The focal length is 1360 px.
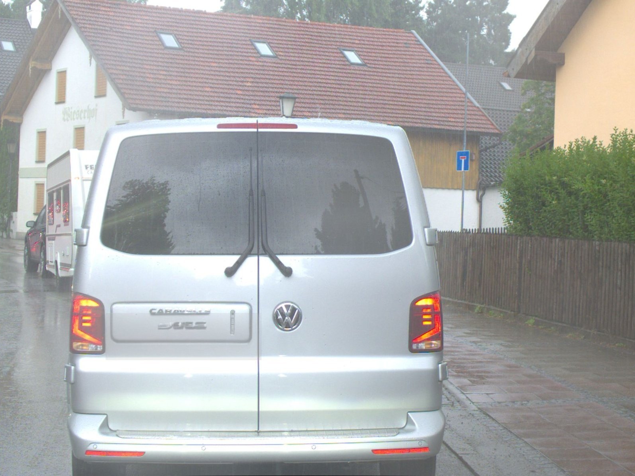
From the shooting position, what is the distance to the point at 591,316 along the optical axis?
1540 centimetres

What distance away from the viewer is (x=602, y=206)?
15.7 meters

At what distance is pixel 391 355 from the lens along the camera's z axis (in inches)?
247

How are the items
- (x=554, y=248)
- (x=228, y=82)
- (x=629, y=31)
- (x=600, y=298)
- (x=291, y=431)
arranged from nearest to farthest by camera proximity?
(x=291, y=431), (x=600, y=298), (x=554, y=248), (x=629, y=31), (x=228, y=82)

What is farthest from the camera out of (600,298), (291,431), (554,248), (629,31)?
(629,31)

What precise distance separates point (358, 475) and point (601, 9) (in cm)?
1751

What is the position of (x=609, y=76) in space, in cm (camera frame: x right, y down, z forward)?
(477, -262, 2231)

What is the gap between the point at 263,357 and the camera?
6228 millimetres

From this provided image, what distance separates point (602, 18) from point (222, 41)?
99.6 ft

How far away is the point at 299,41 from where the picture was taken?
5349cm

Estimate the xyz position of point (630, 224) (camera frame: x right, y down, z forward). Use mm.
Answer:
(3390, -141, 14832)

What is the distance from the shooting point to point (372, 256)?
626 cm

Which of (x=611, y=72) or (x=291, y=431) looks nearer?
(x=291, y=431)

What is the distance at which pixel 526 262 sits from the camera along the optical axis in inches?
700

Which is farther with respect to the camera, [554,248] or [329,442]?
[554,248]

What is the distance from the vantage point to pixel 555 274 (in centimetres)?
1667

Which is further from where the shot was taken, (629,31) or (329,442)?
(629,31)

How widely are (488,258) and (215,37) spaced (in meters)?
33.8

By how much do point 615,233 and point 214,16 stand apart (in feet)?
129

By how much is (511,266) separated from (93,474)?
12608mm

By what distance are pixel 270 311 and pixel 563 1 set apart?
55.8 feet

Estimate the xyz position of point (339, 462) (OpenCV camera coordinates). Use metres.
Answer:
(0.10, 1.01, 6.18)

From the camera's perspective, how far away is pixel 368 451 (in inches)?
245
